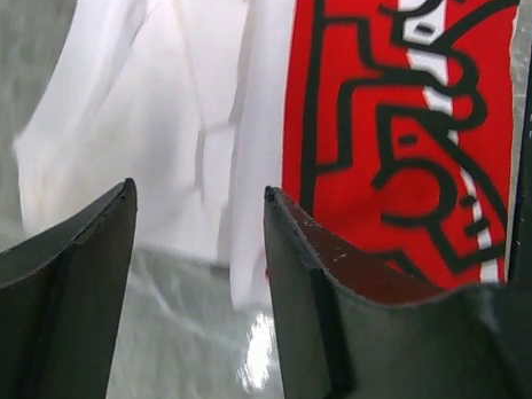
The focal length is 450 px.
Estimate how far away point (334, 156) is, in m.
0.233
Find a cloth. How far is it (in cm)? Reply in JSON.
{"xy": [308, 47], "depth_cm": 24.7}
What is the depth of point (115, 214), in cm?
11.8
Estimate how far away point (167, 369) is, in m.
0.264
